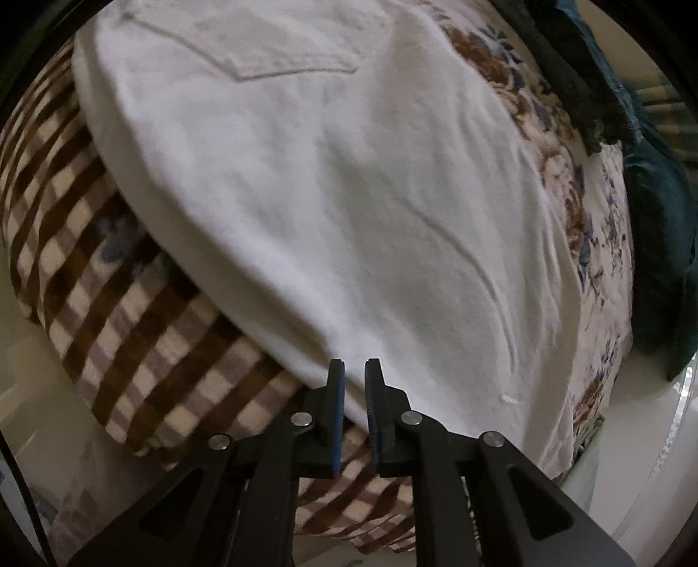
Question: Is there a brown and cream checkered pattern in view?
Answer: Yes, there is

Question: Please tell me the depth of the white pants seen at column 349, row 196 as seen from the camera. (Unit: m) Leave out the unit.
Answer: 0.157

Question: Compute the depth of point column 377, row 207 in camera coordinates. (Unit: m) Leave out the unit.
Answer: 0.166

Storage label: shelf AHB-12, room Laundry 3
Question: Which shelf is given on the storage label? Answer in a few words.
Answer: Shelf AHB-12

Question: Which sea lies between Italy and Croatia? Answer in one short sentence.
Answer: The Adriatic Sea lies between Italy and Croatia.

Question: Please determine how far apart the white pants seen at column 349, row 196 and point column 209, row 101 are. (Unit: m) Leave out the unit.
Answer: 0.106

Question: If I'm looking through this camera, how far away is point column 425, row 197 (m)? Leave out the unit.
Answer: 0.175

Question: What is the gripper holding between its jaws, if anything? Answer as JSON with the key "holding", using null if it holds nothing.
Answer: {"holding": null}

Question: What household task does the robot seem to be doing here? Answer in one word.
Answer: Folding

